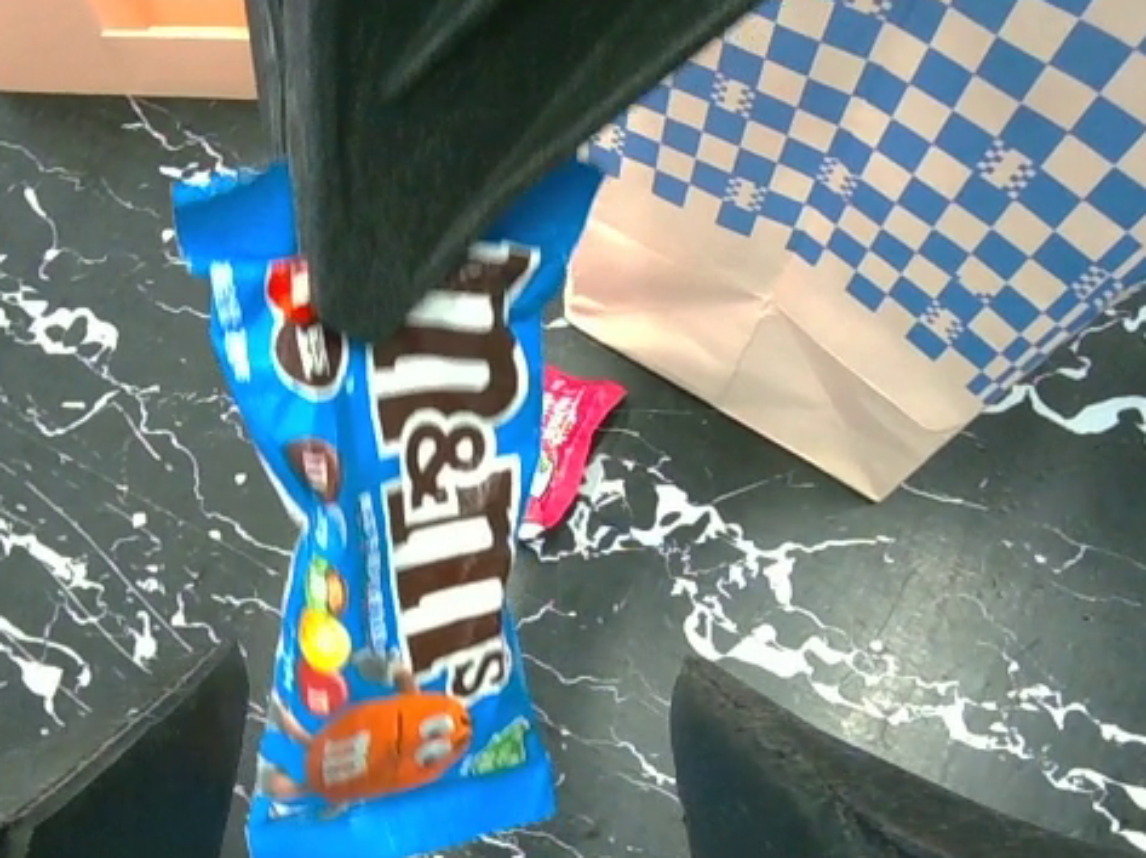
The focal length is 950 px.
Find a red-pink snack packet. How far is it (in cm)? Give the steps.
Position in the image: (575, 405)
Edges: (564, 516), (585, 379)
Size in the image = √((585 - 564)² + (516 - 379)²) = 139 px
Physical size ≈ 5.9 cm
Distance from the camera = focal length × physical size / size in the image = 950 × 5.9 / 139 = 40.3 cm
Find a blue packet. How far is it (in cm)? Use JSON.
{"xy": [398, 447], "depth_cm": 14.5}
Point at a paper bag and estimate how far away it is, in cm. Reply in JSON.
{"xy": [914, 173], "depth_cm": 23.7}
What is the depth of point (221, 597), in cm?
40.7
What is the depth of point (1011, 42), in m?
0.193
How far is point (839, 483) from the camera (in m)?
0.386
